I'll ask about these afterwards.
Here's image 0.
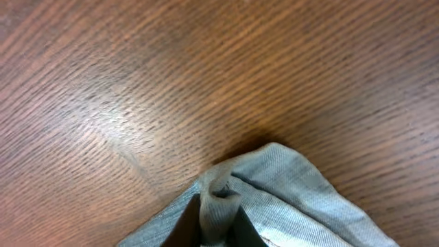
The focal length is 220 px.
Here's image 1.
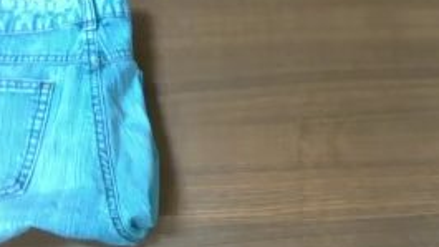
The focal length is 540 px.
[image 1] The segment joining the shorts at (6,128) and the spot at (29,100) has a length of 3.1cm.
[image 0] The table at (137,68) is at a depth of 9.0cm.
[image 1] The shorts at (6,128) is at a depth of 49.8cm.
